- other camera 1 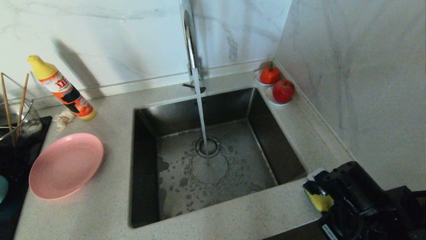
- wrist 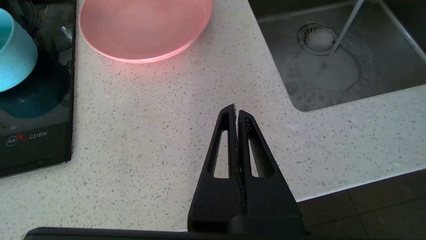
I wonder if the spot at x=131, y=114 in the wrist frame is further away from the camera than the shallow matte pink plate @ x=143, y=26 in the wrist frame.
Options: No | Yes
No
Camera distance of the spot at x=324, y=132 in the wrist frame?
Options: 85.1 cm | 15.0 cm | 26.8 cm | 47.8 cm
26.8 cm
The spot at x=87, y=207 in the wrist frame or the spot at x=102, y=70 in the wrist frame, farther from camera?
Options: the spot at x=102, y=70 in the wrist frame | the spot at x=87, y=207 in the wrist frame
the spot at x=102, y=70 in the wrist frame
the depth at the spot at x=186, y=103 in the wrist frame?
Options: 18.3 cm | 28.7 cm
28.7 cm
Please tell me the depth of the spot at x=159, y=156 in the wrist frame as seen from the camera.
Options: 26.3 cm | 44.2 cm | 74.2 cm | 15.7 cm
26.3 cm
